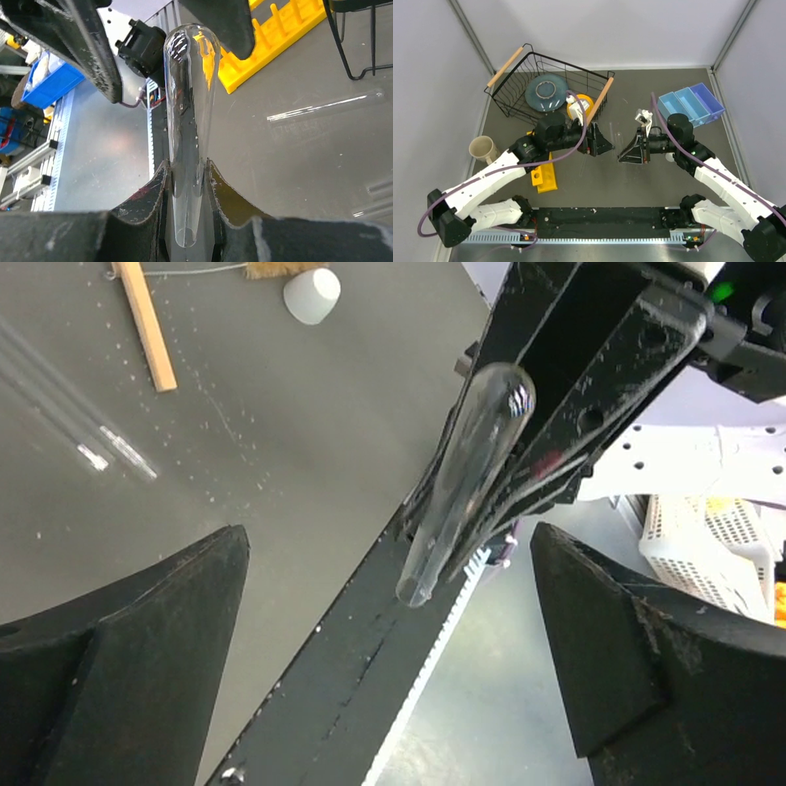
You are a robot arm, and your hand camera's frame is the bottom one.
Operator: What about the wooden stick at x=128, y=274, within 70 cm of the jaw tips? (yes/no)
Robot: Yes.
